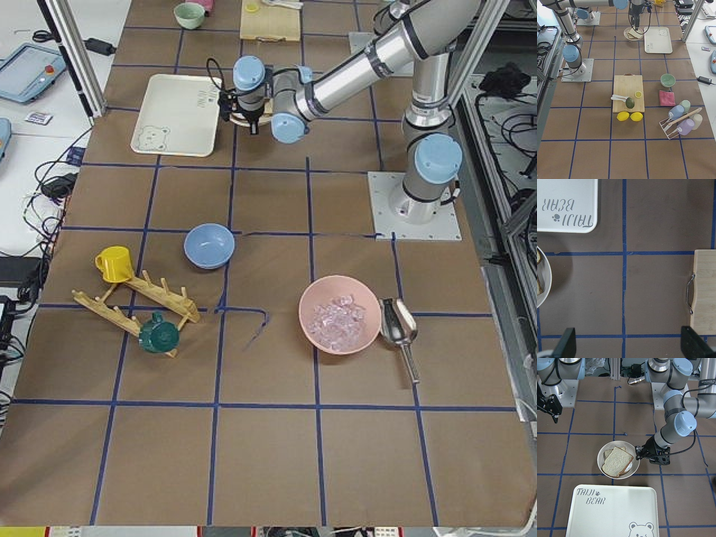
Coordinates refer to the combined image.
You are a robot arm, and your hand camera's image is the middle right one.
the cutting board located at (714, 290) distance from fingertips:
40.1 centimeters
